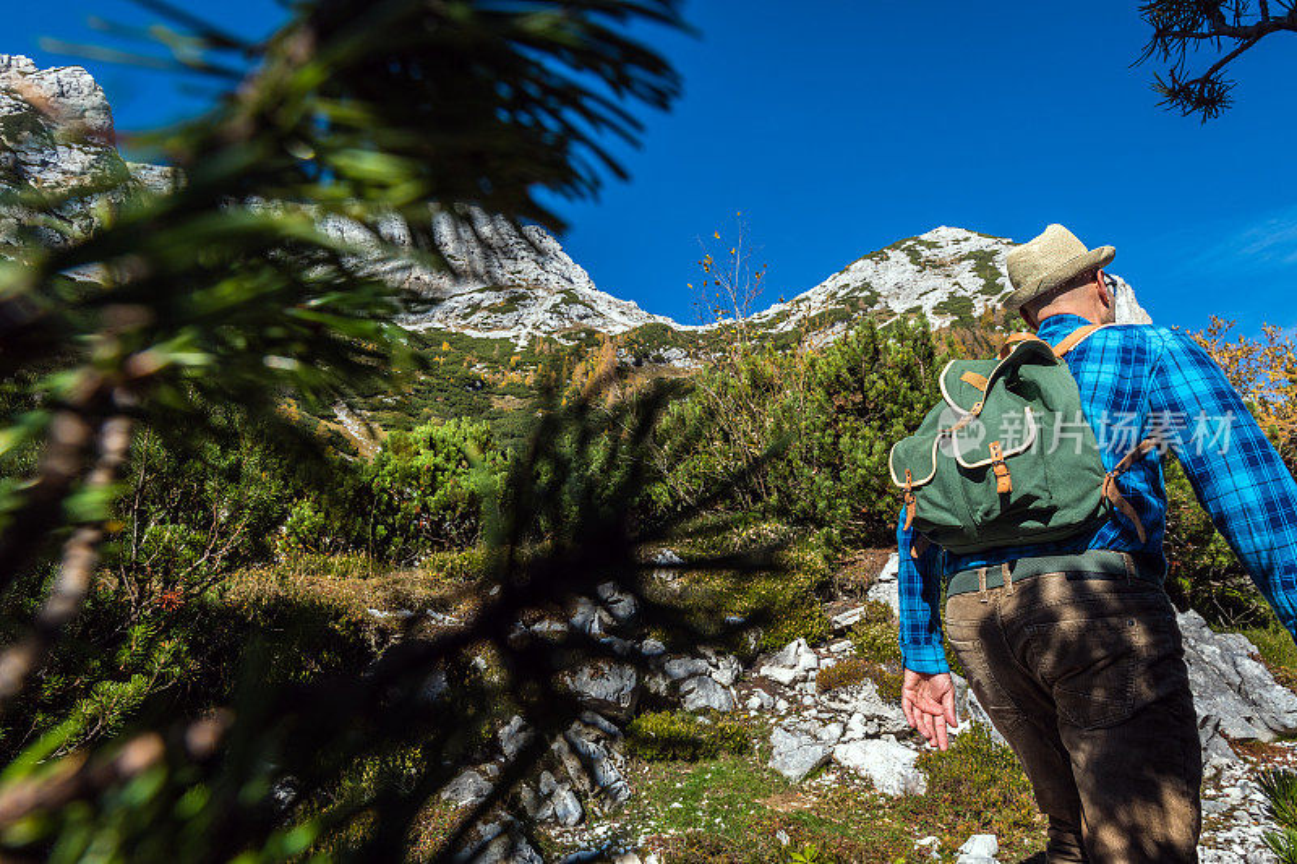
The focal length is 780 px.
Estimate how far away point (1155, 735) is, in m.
1.468
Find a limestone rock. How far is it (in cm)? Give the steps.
Pixel: (882, 764)
Opposite edges: (837, 746), (926, 783)
Apparent size = √((926 − 837)² + (783 − 746)²) = 96 px
True size ≈ 50.1 cm
Distance from the camera = focal length × true size / apparent size = 780 × 50.1 / 96 = 407.1 cm
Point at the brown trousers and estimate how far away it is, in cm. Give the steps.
Pixel: (1091, 709)
Opposite edges: (1023, 582), (1169, 861)
Apparent size = √((1169 − 1023)² + (861 − 582)²) = 315 px
True size ≈ 61.5 cm
Distance from the camera = focal length × true size / apparent size = 780 × 61.5 / 315 = 152.3 cm
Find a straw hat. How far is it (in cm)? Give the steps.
Pixel: (1051, 265)
Opposite edges: (1009, 281), (1111, 247)
Apparent size = √((1111 − 1009)² + (281 − 247)²) = 108 px
True size ≈ 25.2 cm
Distance from the camera = focal length × true size / apparent size = 780 × 25.2 / 108 = 182.0 cm
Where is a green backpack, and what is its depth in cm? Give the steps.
Pixel: (1009, 454)
Opposite edges: (908, 516), (1080, 409)
Apparent size = √((1080 − 908)² + (516 − 409)²) = 203 px
True size ≈ 42.6 cm
Distance from the camera = focal length × true size / apparent size = 780 × 42.6 / 203 = 163.7 cm
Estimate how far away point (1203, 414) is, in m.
1.537
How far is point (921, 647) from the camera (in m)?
1.946
